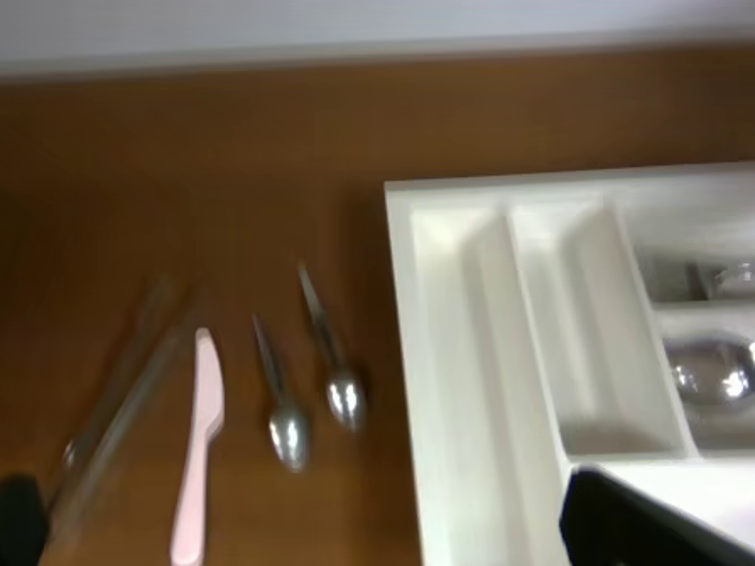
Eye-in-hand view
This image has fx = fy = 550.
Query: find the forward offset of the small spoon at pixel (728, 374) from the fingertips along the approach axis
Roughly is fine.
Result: 11 in
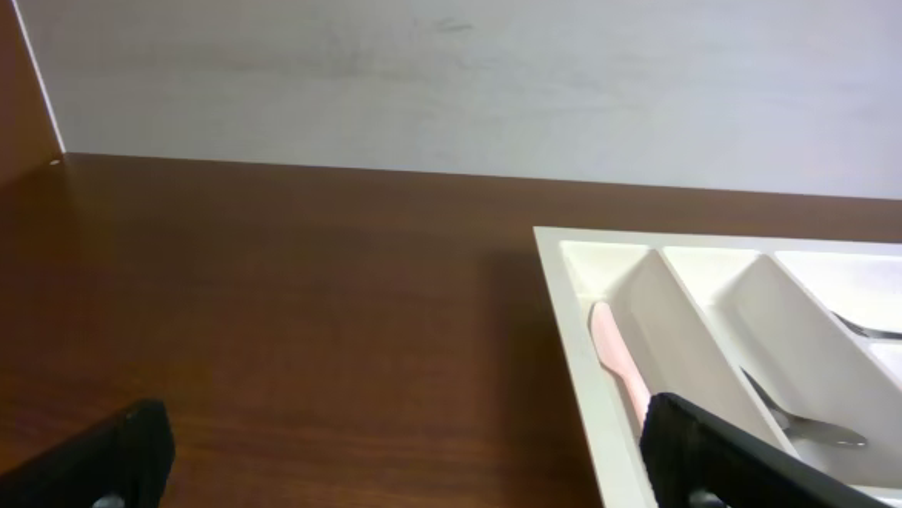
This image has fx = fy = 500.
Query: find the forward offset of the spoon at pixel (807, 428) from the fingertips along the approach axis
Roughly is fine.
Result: 6 in
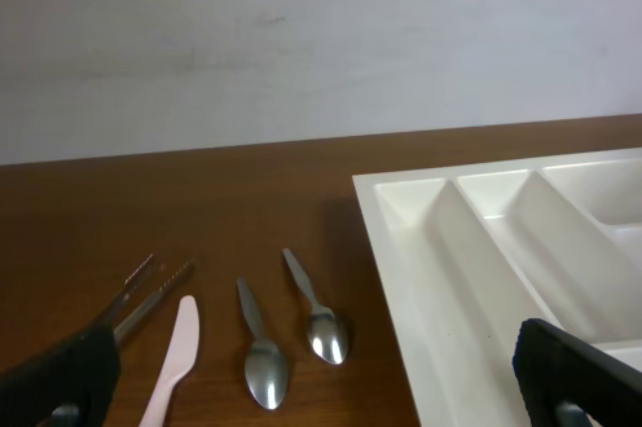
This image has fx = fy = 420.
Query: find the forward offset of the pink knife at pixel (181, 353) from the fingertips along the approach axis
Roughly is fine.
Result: 6 in
